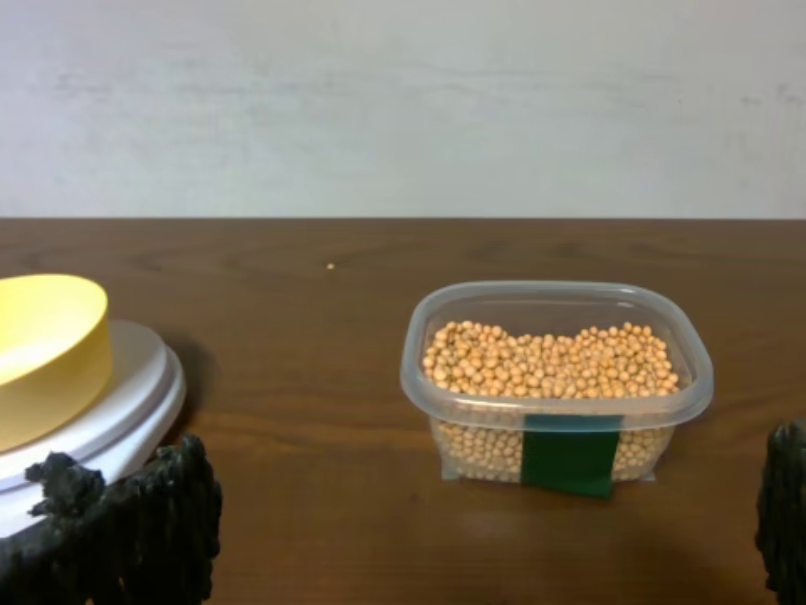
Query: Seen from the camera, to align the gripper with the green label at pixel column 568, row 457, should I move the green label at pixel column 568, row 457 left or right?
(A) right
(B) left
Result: (B)
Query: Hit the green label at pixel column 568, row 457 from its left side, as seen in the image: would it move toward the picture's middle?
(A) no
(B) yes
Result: (A)
